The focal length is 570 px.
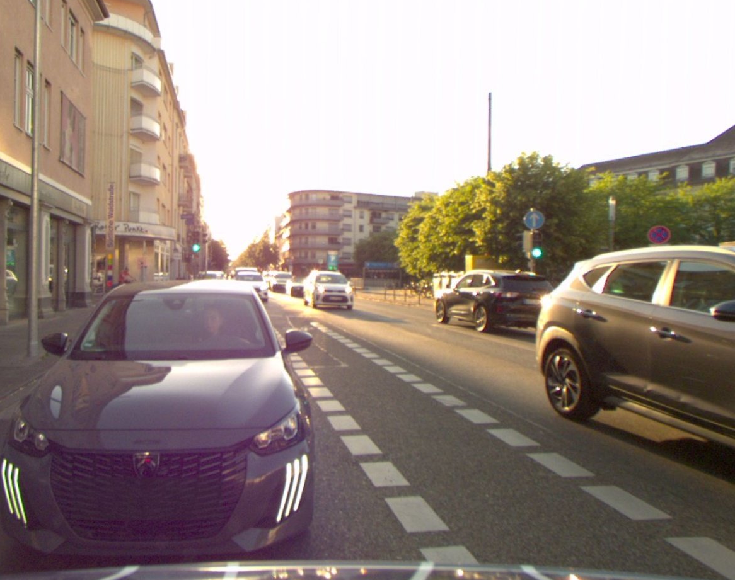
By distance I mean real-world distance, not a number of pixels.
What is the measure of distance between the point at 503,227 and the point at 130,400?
26523 mm

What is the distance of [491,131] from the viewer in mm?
31578

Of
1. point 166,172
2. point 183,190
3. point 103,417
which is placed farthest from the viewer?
point 183,190

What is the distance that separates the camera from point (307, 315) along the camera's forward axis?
20218 mm

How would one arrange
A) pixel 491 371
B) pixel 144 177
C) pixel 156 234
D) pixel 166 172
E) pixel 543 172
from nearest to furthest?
pixel 491 371, pixel 543 172, pixel 156 234, pixel 144 177, pixel 166 172

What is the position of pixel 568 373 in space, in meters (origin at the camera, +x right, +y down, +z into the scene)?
(1.81, 0.80, 6.13)

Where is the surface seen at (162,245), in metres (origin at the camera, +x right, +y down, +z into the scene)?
(-15.70, -3.35, 41.26)

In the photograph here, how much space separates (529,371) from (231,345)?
640 cm

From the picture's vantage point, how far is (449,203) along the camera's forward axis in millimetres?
36596

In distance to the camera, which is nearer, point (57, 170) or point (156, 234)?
point (57, 170)

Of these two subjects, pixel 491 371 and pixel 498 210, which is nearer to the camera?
pixel 491 371

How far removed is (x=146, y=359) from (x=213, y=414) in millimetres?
1670

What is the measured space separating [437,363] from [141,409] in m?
7.74

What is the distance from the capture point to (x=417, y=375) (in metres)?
9.28

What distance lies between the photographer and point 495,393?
806 centimetres

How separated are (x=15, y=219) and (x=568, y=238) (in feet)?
74.3

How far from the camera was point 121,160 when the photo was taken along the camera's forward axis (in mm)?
34426

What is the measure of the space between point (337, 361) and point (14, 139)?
30.4 feet

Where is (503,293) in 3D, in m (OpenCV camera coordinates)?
(3.00, 0.06, 14.73)

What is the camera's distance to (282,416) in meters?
3.11

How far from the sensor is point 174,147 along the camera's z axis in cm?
5036

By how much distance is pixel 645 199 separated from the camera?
87.8 metres

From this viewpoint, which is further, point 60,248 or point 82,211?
point 82,211
